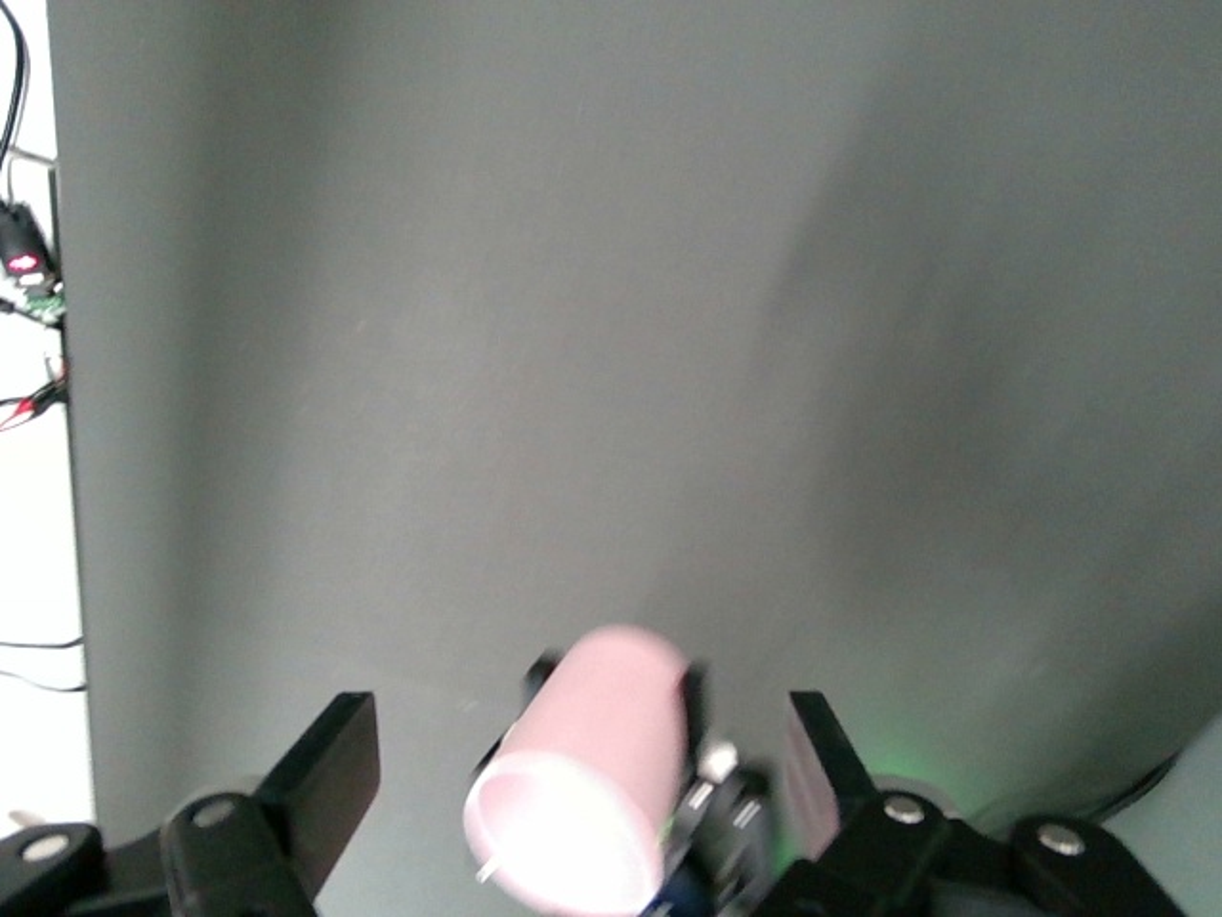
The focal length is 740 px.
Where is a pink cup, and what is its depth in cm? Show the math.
Position in the image: (566, 812)
Opposite edges: (497, 753), (678, 785)
Apparent span = sqrt((678 - 497)**2 + (785 - 753)**2) = 184 px
Real span ~ 6.6 cm
Depth = focal length * real span / apparent span = 740 * 6.6 / 184 = 26.5 cm
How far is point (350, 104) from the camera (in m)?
0.53
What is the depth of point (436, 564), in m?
0.72
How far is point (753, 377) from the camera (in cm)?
61.3
